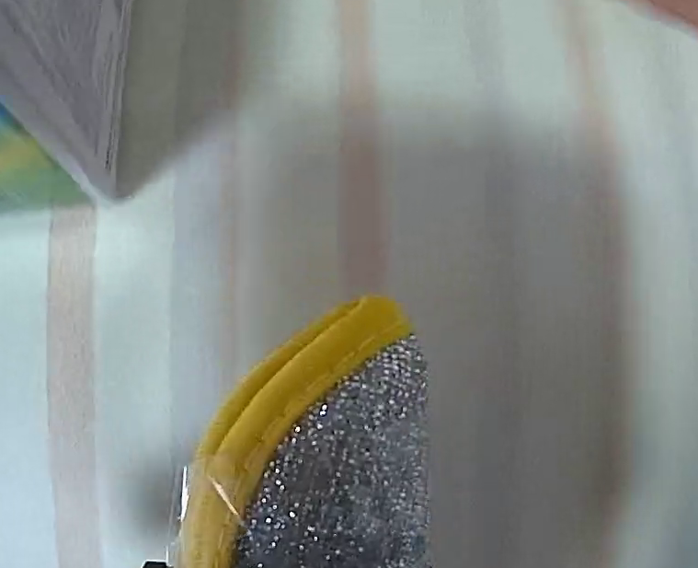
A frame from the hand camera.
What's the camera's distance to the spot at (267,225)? approx. 14.1 cm
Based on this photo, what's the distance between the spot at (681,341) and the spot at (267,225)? approx. 13.4 cm
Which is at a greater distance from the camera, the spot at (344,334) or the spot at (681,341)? the spot at (681,341)
